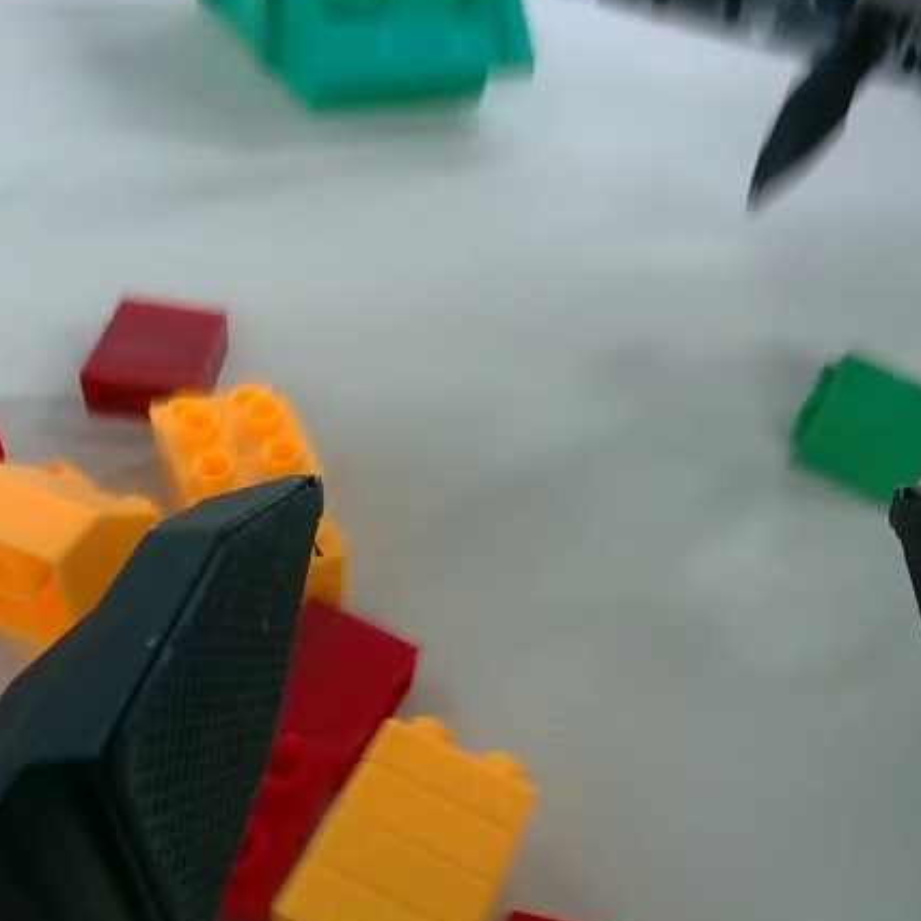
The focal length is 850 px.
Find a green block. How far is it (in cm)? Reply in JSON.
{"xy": [872, 430], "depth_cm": 27.4}
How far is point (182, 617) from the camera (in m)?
0.07
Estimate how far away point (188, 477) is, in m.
0.20
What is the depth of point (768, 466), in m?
0.29
